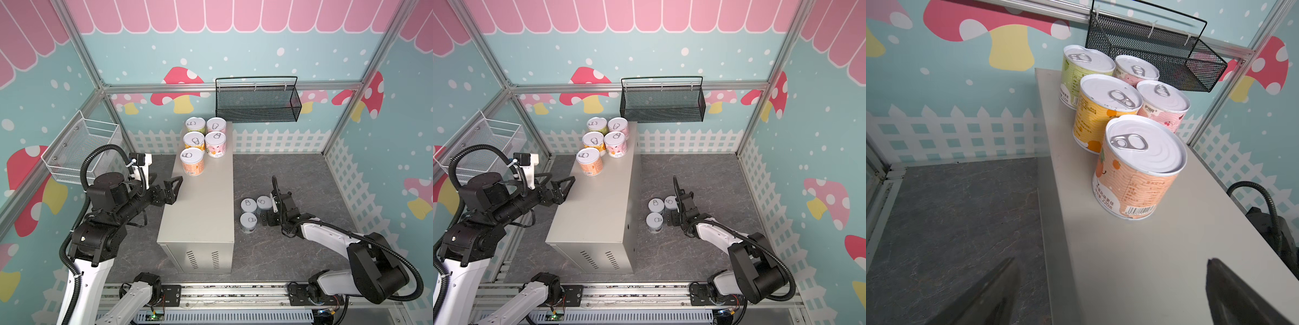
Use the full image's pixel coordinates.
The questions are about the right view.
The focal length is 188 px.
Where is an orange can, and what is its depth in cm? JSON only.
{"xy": [1138, 166], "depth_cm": 14.5}
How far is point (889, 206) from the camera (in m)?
0.449
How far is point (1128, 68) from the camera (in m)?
0.288
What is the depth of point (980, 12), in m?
0.407
